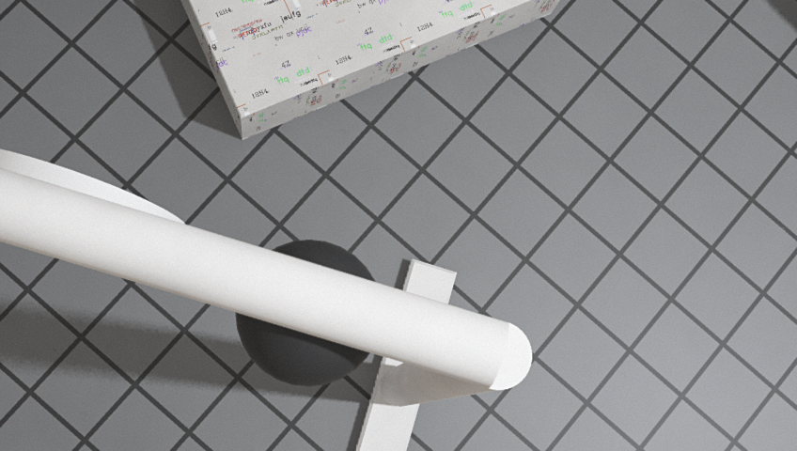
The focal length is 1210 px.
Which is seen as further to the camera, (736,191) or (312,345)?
(736,191)

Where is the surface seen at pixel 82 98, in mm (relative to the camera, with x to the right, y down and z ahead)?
(-203, -82, 777)

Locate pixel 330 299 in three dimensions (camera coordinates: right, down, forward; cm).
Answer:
(-2.4, 2.6, 42.1)

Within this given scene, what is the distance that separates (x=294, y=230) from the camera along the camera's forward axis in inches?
30.61

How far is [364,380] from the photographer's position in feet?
2.51

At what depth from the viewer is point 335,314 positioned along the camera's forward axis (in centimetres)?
42.1

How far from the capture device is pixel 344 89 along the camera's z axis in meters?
0.77

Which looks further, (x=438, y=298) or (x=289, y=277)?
(x=438, y=298)

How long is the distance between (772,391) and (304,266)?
47.0cm

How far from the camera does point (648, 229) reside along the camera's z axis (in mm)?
803

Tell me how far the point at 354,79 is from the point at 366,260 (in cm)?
11.6

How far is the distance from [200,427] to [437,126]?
24.7 centimetres

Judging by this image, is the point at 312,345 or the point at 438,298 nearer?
the point at 312,345

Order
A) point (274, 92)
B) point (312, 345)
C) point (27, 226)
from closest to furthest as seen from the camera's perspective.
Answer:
point (27, 226) → point (312, 345) → point (274, 92)

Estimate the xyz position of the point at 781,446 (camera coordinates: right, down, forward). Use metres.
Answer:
(0.249, 0.144, 0.788)

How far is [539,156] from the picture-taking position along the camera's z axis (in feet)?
2.63

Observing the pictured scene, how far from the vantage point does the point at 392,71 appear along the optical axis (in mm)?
782

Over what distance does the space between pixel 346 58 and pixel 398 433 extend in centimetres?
23.3

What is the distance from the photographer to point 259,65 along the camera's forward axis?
2.405ft

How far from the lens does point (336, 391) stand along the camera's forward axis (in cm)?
76.3

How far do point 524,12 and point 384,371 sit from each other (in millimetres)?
248

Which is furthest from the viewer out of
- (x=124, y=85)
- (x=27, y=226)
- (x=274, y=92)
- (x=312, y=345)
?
(x=124, y=85)

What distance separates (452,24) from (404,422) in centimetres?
24.8
